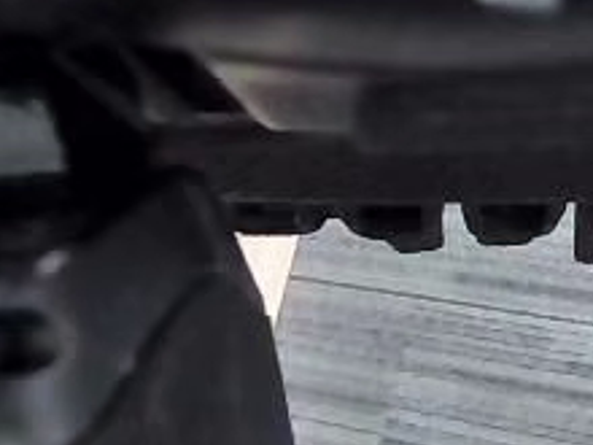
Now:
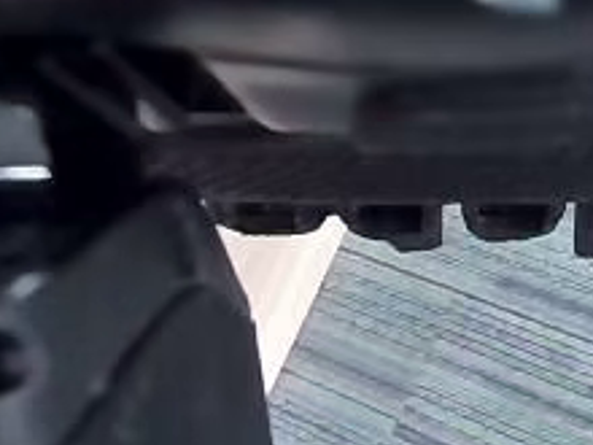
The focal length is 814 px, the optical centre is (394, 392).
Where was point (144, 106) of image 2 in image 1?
on the gripper
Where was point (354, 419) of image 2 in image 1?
[337, 443]
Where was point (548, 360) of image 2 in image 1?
[520, 345]
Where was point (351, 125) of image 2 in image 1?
on the gripper
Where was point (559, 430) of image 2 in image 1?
[544, 410]
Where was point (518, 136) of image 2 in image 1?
on the gripper
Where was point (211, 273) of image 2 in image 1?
on the gripper
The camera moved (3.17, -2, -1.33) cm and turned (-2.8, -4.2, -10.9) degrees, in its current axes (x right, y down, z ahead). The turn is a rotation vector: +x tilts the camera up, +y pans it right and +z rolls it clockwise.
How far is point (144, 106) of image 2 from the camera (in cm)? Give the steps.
Match in image 1: it moves with the camera, so can't triangulate
Depth by eye: about 6.1 cm
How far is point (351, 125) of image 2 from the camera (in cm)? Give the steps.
Match in image 1: it moves with the camera, so can't triangulate
Depth by eye: about 6.3 cm
